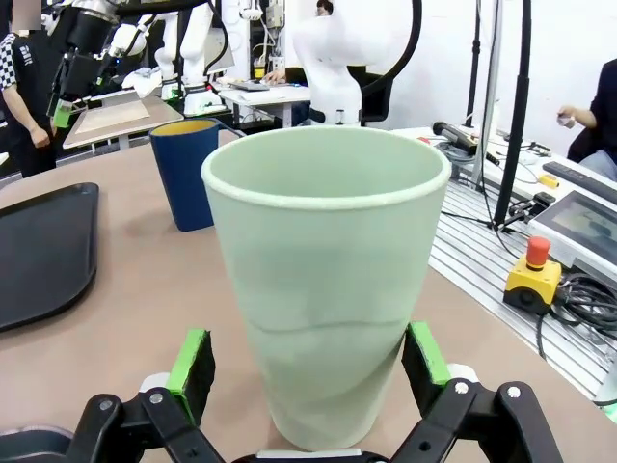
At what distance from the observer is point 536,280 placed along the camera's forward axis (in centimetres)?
42.7

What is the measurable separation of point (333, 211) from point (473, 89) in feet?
4.736

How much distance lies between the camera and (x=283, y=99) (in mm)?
1782

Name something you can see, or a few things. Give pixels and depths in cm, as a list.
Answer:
- tumbler [328, 280]: 9.4 cm
- mug [188, 174]: 35.2 cm

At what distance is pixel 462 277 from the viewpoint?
54.0 cm

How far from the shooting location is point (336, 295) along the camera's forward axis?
0.098m

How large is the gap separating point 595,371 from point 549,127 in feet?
6.885

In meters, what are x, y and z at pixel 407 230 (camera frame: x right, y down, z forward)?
(0.027, -0.002, 0.091)

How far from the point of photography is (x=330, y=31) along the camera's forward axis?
59.7 cm

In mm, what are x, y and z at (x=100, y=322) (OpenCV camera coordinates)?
(-179, 74, 261)

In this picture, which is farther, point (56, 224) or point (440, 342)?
point (56, 224)

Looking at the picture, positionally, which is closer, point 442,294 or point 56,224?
point 442,294

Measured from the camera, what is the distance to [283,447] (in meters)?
0.180

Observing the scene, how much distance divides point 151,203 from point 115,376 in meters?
0.301

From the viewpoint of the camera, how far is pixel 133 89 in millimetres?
3486

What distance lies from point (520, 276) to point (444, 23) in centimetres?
266.4

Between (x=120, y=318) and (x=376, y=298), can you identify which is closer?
(x=376, y=298)

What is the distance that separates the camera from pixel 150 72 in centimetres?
331.1
